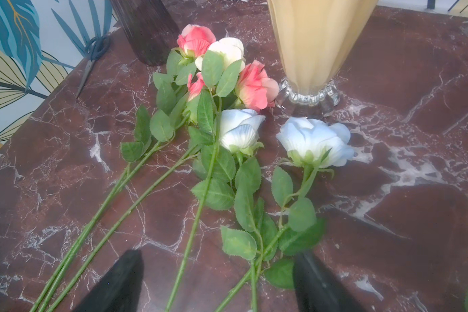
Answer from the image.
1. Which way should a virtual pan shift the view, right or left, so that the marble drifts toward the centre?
right
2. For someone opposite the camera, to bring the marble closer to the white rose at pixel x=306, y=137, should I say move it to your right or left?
right
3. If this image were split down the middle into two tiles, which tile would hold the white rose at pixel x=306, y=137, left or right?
right
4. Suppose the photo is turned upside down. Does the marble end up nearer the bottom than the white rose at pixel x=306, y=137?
no
